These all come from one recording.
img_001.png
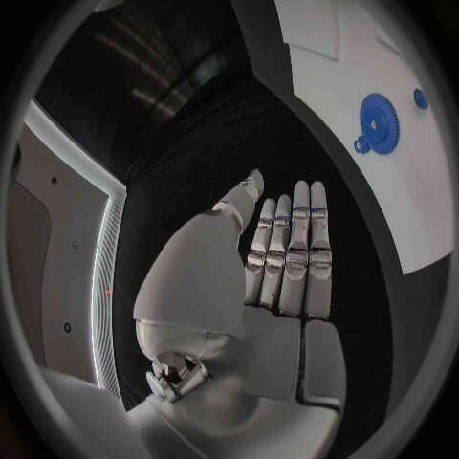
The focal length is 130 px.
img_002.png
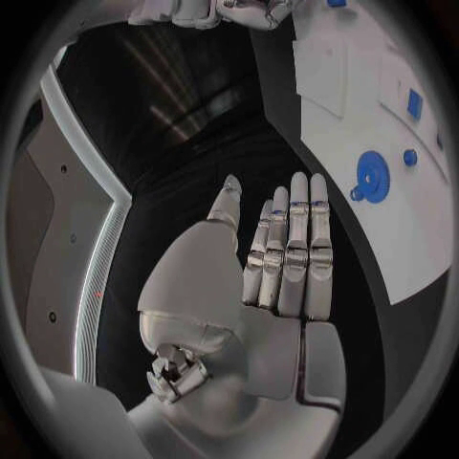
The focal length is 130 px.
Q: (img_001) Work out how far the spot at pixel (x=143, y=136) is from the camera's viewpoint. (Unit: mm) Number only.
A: 1089
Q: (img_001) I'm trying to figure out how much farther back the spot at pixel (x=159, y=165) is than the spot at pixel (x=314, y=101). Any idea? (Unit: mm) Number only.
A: 1052
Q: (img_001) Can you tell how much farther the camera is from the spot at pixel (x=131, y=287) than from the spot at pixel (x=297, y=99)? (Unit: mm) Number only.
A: 757
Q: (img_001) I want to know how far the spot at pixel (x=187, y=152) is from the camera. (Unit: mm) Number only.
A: 1127
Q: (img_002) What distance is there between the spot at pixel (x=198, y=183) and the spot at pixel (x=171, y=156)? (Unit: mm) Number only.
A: 523
